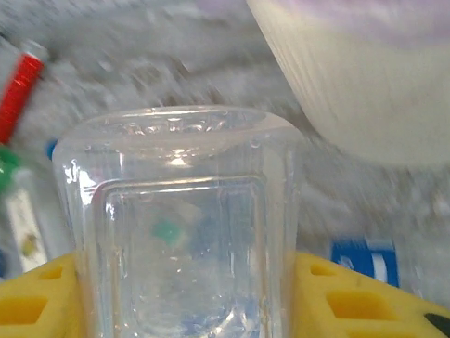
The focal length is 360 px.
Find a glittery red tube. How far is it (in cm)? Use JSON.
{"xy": [2, 123], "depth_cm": 61.2}
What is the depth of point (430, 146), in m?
0.28
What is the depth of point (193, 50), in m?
0.53
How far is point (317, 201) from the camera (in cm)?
36.4
